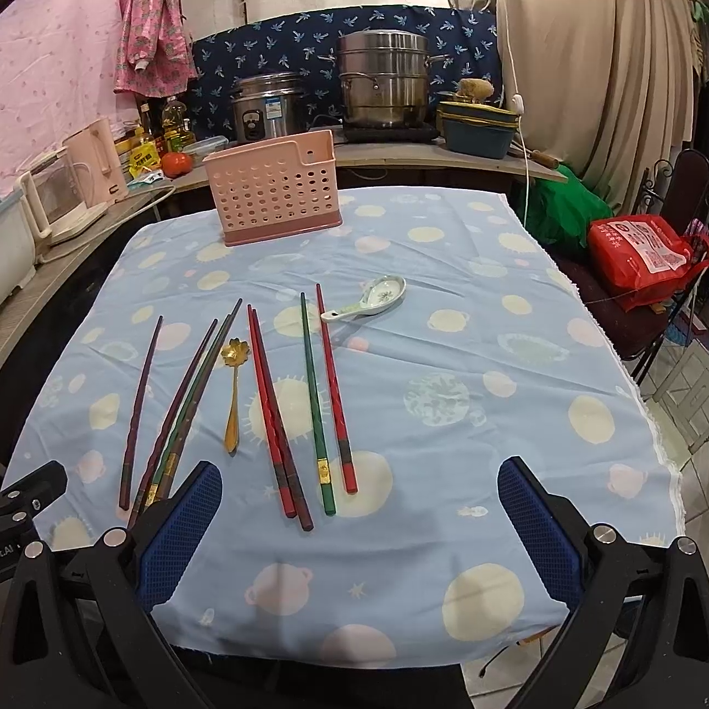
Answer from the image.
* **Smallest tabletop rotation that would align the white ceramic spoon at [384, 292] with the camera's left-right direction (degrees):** 46
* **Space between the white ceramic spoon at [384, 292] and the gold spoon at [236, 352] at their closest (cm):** 7.7
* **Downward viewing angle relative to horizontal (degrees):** 46
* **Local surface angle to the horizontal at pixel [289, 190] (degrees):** 89
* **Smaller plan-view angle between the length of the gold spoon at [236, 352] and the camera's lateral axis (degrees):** 84
